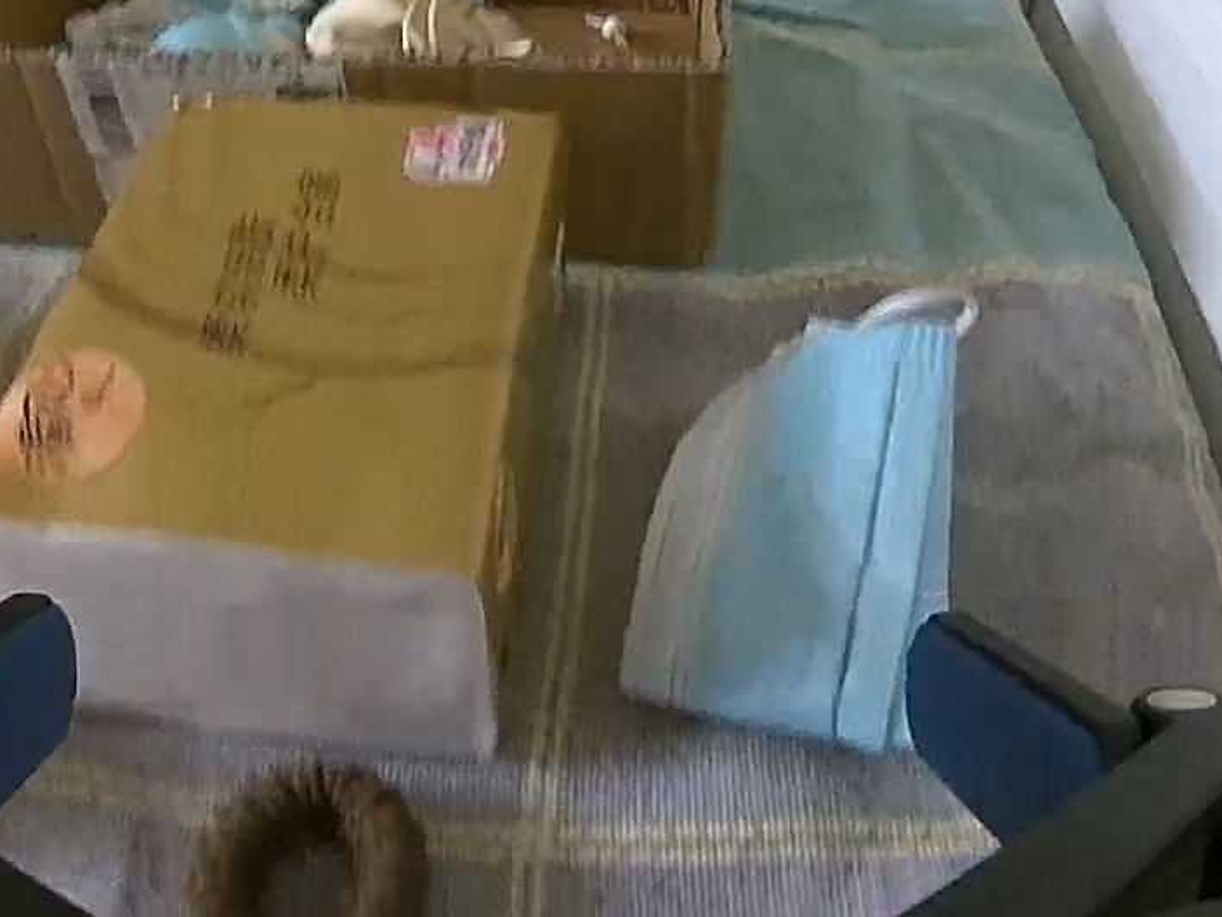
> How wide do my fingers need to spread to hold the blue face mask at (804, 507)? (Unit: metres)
About 0.053 metres
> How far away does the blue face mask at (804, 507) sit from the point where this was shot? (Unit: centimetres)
About 22.9 centimetres
